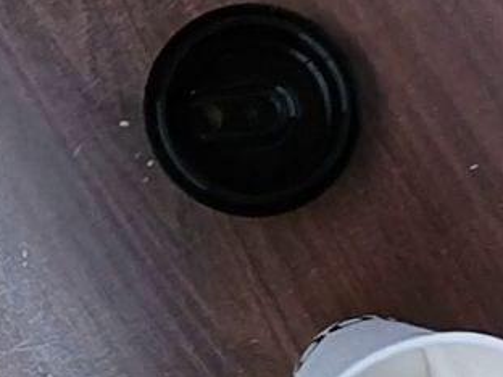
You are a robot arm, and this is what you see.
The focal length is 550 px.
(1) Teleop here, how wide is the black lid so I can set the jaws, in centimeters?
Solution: 8.6 centimeters
